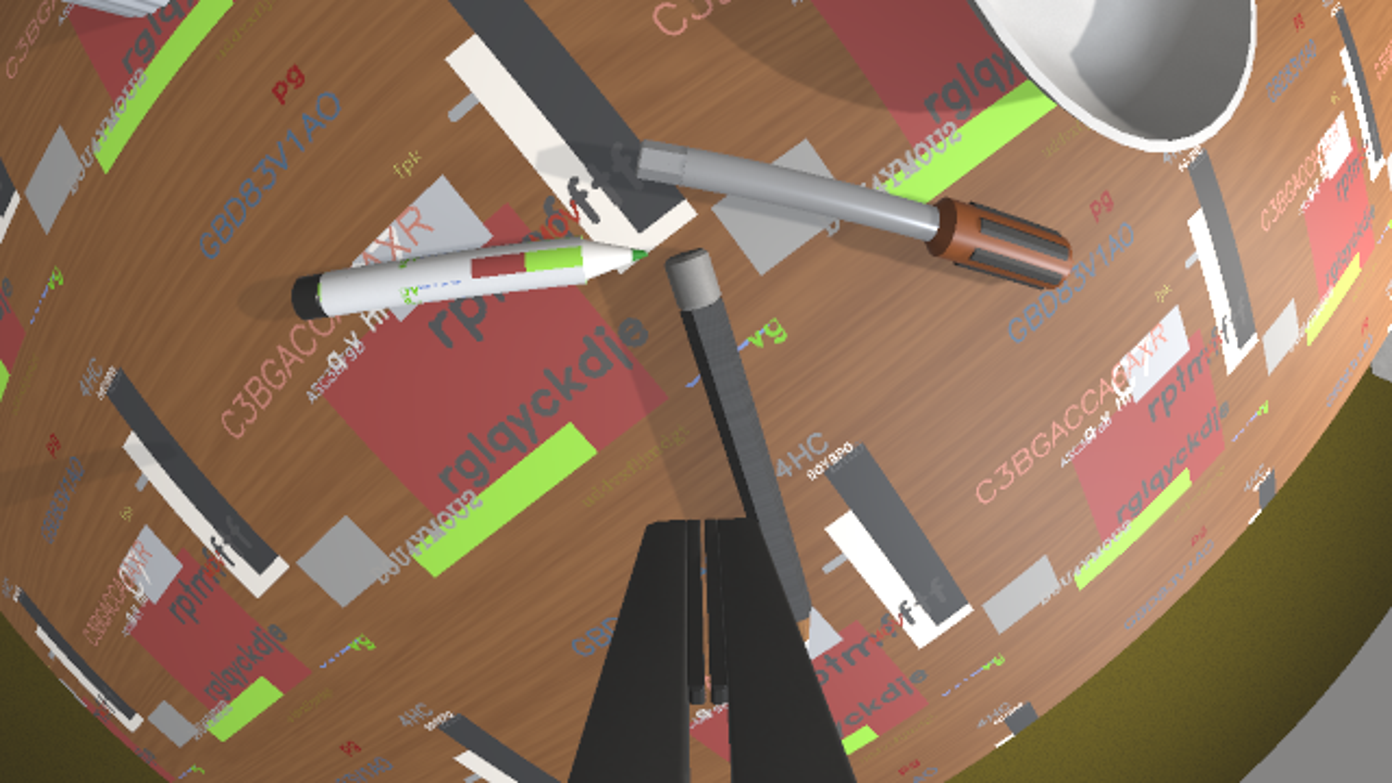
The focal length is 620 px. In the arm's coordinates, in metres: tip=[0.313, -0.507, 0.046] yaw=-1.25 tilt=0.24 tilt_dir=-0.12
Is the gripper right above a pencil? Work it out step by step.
Pencil: at (738, 418)
Where the gripper would land: (671, 394)
Gap right in the picture ≈ 0.015 m
Gap up in the picture ≈ -0.004 m
Picture right, in the arm's axes = (cos(yaw), sin(yaw)) = (cos(-1.25), sin(-1.25)) = (0.315, -0.949)
Picture up, in the arm's axes = (-sin(yaw), cos(yaw)) = (0.949, 0.315)
Move = gap right * picture right + gap up * picture up = 0.015 * (0.315, -0.949) + (-0.004) * (0.949, 0.315) = (0.001, -0.015) m
Target = tip + move = (0.313, -0.507) + (0.001, -0.015) = (0.314, -0.522) m
Length of the move = sqrt(0.001^2 + (-0.015)^2) = 0.015 m
Lined up (within 0.02 m)? 0.015 < 0.02, so yes
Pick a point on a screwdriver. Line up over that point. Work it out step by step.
Screwdriver: at (940, 225)
Where the gripper would land: (671, 394)
Gap right in the picture ≈ 0.065 m
Gap up in the picture ≈ 0.041 m
Picture right, in the arm's axes = (cos(yaw), sin(yaw)) = (cos(-1.25), sin(-1.25)) = (0.315, -0.949)
Picture up, in the arm's axes = (-sin(yaw), cos(yaw)) = (0.949, 0.315)
Move = gap right * picture right + gap up * picture up = 0.065 * (0.315, -0.949) + 0.041 * (0.949, 0.315) = (0.059, -0.049) m
Target = tip + move = (0.313, -0.507) + (0.059, -0.049) = (0.372, -0.556) m
Length of the move = sqrt(0.059^2 + (-0.049)^2) = 0.077 m
Lined up before the move (within 0.02 m)? 0.077 >= 0.02, so no
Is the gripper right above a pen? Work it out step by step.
Pen: at (457, 275)
Where the gripper would land: (671, 394)
Gap right in the picture ≈ -0.046 m
Gap up in the picture ≈ 0.035 m
Picture right, in the arm's axes = (cos(yaw), sin(yaw)) = (cos(-1.25), sin(-1.25)) = (0.315, -0.949)
Picture up, in the arm's axes = (-sin(yaw), cos(yaw)) = (0.949, 0.315)
Move = gap right * picture right + gap up * picture up = -0.046 * (0.315, -0.949) + 0.035 * (0.949, 0.315) = (0.019, 0.055) m
Target = tip + move = (0.313, -0.507) + (0.019, 0.055) = (0.332, -0.452) m
Length of the move = sqrt(0.019^2 + 0.055^2) = 0.058 m
Lined up (within 0.02 m)? 0.058 >= 0.02, so no
